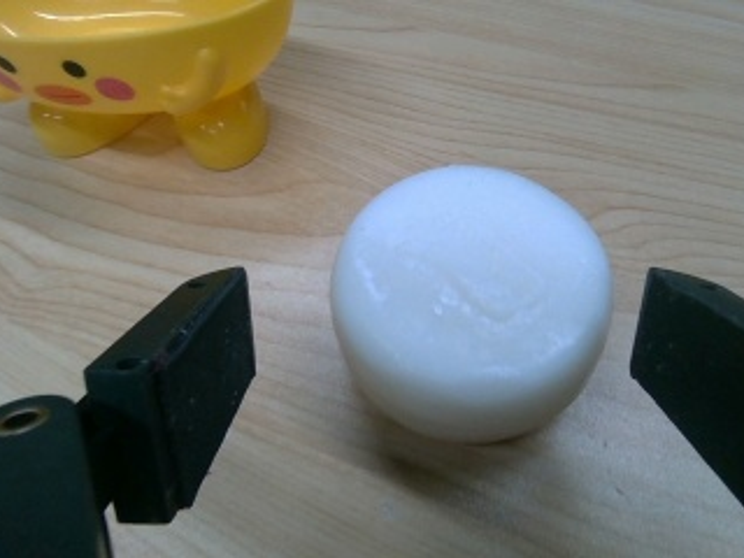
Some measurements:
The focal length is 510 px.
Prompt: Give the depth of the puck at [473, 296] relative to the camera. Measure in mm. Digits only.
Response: 107

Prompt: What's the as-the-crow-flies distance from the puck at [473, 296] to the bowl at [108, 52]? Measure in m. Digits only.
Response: 0.115

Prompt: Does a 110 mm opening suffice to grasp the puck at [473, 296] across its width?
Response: Yes.

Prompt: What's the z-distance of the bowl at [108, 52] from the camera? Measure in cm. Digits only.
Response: 13.2

